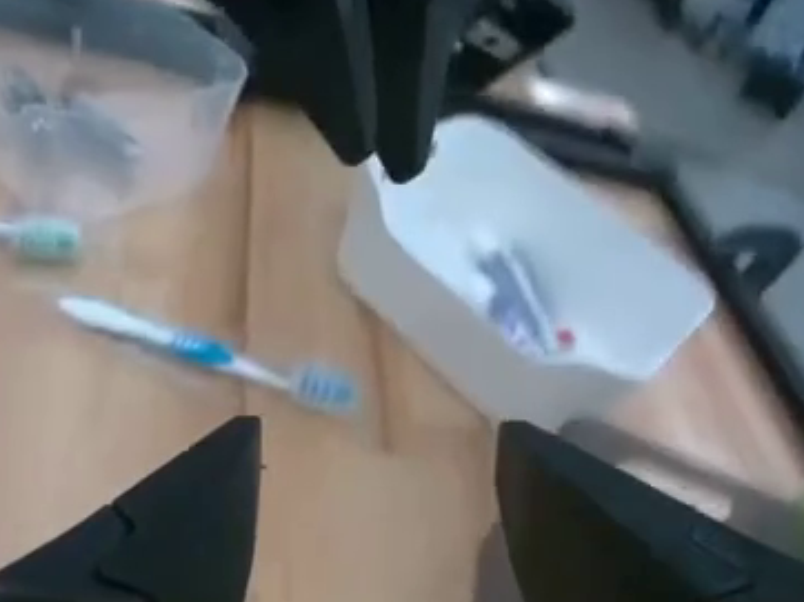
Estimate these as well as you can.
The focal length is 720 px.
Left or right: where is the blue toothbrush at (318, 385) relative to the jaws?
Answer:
left
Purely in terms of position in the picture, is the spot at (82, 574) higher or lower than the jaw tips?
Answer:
lower
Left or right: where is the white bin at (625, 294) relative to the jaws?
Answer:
right
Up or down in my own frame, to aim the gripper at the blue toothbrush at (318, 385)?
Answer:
down
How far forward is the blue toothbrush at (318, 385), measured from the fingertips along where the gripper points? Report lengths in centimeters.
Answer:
23.6 cm
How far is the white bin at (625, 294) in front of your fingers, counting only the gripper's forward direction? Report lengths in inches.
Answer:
13.2 in
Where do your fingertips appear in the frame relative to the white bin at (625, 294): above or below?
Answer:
below
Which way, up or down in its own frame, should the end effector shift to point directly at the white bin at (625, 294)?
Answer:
down
